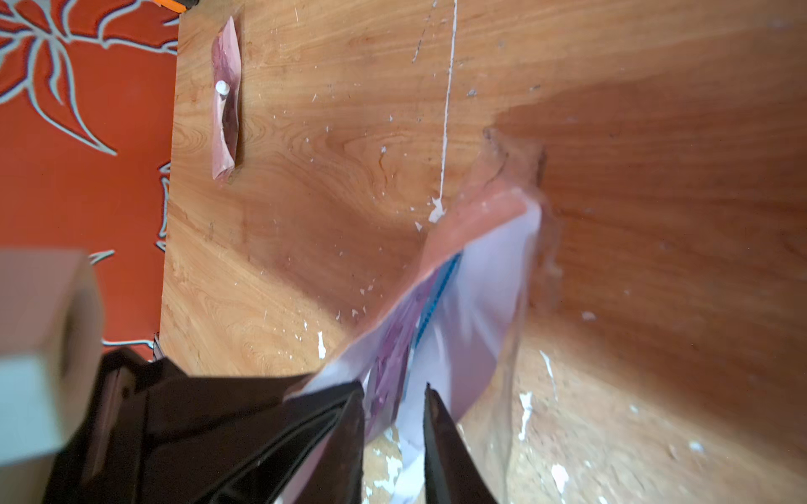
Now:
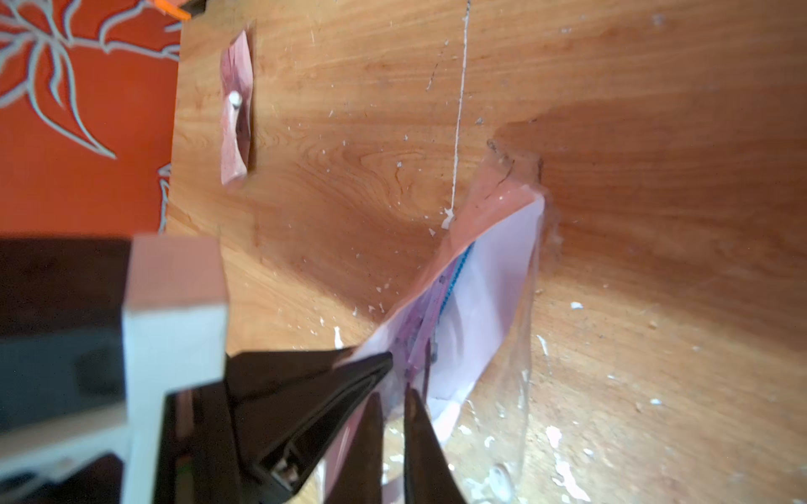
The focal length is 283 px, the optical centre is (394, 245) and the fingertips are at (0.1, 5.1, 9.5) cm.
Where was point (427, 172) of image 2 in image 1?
[413, 157]
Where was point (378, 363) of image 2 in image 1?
[341, 395]
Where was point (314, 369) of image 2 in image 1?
[259, 402]
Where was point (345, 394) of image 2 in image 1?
[296, 433]
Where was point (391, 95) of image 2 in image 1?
[376, 71]
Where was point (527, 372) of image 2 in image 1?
[528, 396]
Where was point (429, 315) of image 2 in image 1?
[405, 336]
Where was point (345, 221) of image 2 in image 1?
[328, 215]
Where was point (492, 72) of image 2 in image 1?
[487, 33]
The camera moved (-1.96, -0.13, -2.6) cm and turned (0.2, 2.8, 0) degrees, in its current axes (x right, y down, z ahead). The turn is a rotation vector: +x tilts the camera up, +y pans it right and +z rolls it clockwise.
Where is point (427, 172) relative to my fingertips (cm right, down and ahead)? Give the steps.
In image 1: (413, 157)
Lens distortion: small
With the camera's turn undone = (413, 157) rotated by (-0.2, -2.8, 0) degrees = (399, 158)
Disparity in x = 399 - 427 = -28 px
Pixels from centre = 399 - 394 = 5 px
Depth = (focal length * move right - pixels from centre * move ahead) / disparity = (283 * (-1.96) - 5 * (-2.6)) / (-28) = (-554.68 - (-13)) / (-28) = -541.68 / (-28) = 19.3 cm
Right of the camera: about 2.2 cm
Down from the camera: about -4.7 cm
From the fingertips = (right, down, depth) - fingertips = (2.2, -4.7, 19.3) - (0.1, 5.1, 9.5) = (2.1, -9.8, 9.8) cm
If I closed now, would that point be between the fingertips? no
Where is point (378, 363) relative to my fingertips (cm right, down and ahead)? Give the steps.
In image 1: (341, 395)
Lens distortion: small
With the camera's turn undone = (341, 395) rotated by (-0.2, -2.8, 0) degrees = (326, 398)
Disparity in x = 326 - 378 = -52 px
Pixels from centre = 326 - 394 = -68 px
Depth = (focal length * move right - pixels from centre * move ahead) / disparity = (283 * (-1.96) - (-68) * (-2.6)) / (-52) = (-554.68 - 176.8) / (-52) = -731.48 / (-52) = 14.1 cm
Right of the camera: about -0.8 cm
Down from the camera: about 5.5 cm
From the fingertips = (right, down, depth) - fingertips = (-0.8, 5.5, 14.1) - (0.1, 5.1, 9.5) = (-0.9, 0.4, 4.6) cm
If I closed now, would that point be between the fingertips? no
